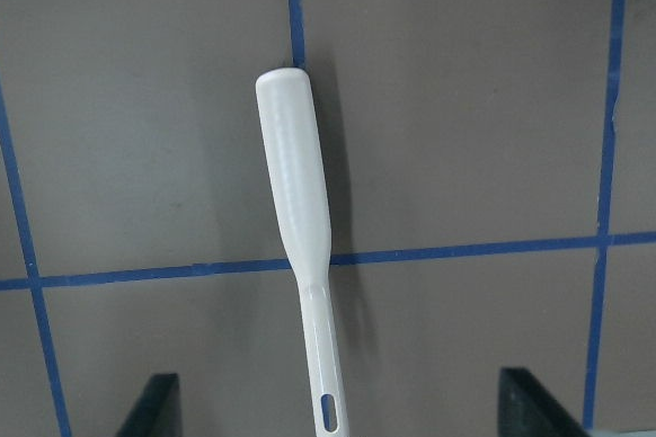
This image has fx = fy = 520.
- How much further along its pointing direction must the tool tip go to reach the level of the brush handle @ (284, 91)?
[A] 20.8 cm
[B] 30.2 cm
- A
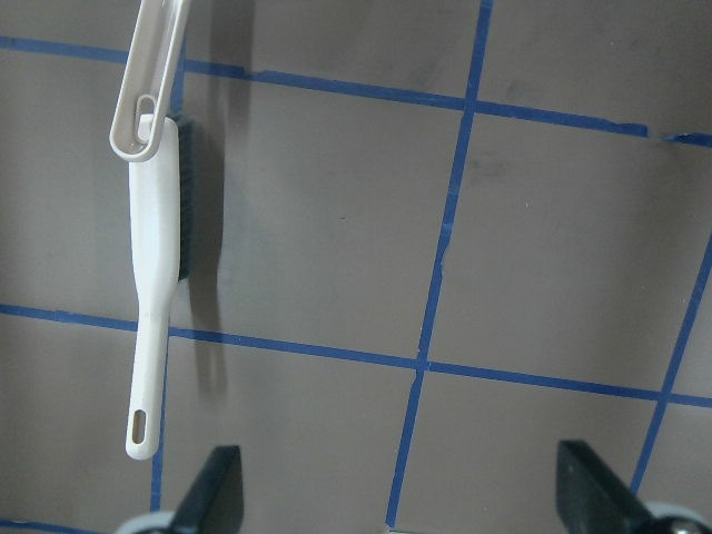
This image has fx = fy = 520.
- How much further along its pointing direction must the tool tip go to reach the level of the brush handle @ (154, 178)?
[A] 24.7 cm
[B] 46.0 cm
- A
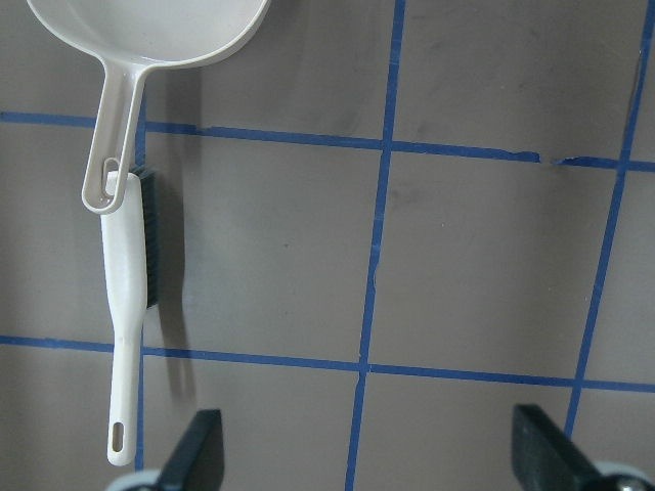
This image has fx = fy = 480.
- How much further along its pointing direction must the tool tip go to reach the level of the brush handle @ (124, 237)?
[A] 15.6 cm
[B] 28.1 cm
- B
